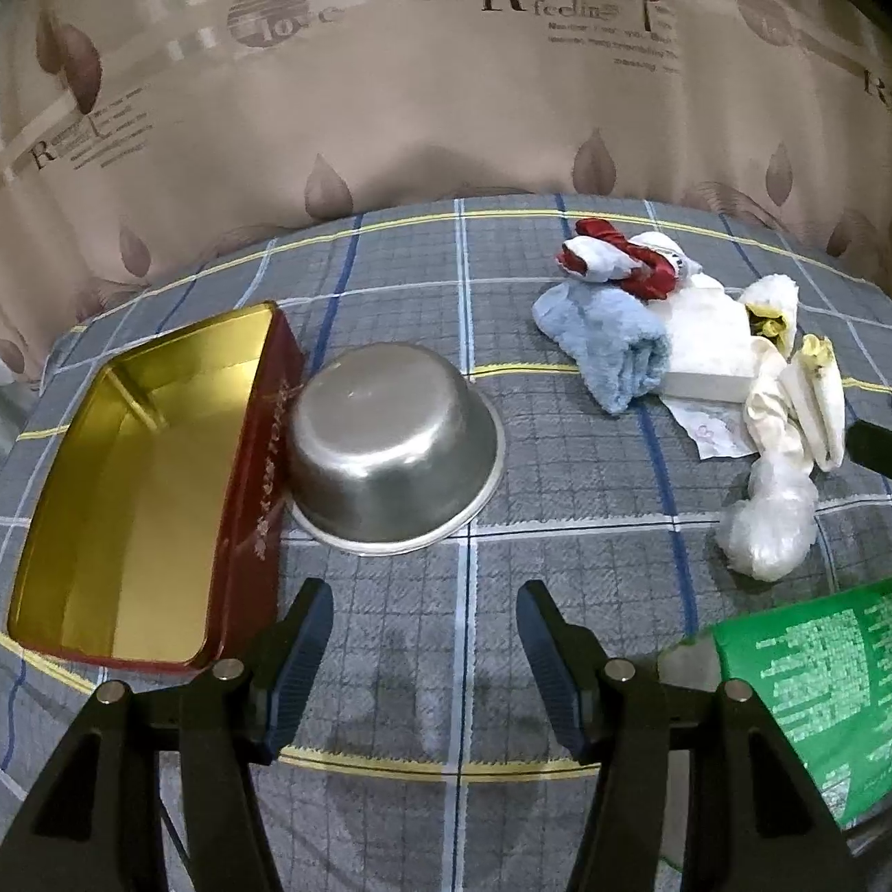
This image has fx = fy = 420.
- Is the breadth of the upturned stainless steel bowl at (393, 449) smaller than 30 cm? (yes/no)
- yes
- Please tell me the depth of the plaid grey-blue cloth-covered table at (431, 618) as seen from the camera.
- 17.6 cm
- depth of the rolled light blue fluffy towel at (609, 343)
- 19.3 cm
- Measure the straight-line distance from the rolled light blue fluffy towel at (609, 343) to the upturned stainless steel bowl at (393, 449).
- 12.2 cm
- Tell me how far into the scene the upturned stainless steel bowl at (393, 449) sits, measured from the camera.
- 18.2 cm
